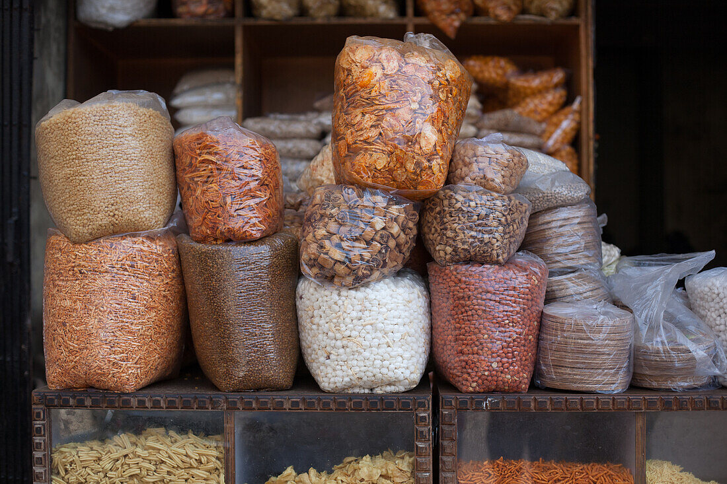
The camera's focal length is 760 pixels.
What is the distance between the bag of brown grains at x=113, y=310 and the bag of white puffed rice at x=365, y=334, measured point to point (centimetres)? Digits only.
53
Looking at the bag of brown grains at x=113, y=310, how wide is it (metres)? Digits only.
0.31
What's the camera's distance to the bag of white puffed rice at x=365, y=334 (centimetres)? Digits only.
158
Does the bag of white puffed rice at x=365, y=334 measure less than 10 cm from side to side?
No
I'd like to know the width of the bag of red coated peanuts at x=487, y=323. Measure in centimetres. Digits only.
23
